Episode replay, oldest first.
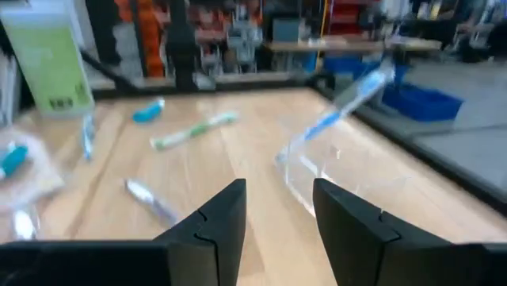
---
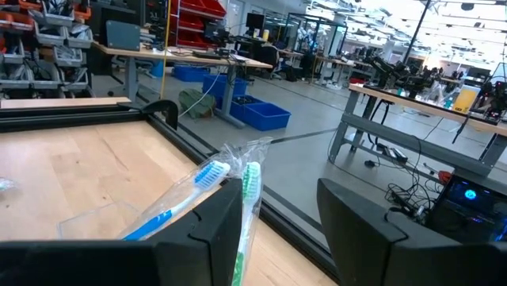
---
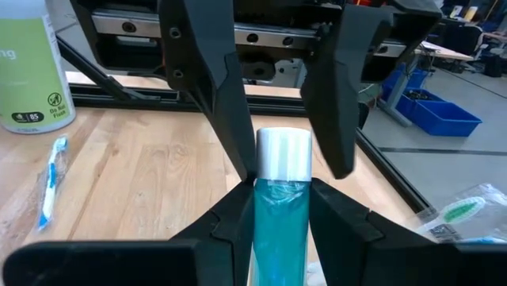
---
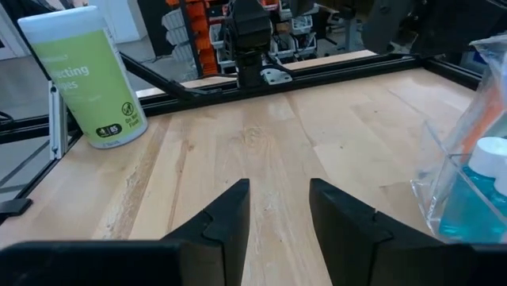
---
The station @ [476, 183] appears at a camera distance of 18 centimetres.
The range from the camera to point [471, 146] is 19 centimetres.
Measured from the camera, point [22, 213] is 34 centimetres away.
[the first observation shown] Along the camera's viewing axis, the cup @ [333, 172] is 39 centimetres out.
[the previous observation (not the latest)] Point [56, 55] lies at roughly 42 centimetres from the camera.
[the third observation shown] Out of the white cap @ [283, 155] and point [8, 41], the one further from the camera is point [8, 41].
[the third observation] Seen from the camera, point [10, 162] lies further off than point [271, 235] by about 28 centimetres.
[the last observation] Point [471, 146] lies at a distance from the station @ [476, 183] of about 3 centimetres.
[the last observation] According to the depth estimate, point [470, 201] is 18 centimetres from the camera.
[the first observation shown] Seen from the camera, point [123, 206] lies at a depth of 31 centimetres.
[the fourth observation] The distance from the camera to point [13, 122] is 56 centimetres.
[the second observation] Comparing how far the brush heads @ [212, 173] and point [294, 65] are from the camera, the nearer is the brush heads @ [212, 173].
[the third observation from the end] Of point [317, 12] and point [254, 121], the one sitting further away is point [317, 12].
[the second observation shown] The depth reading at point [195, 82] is 395 centimetres.
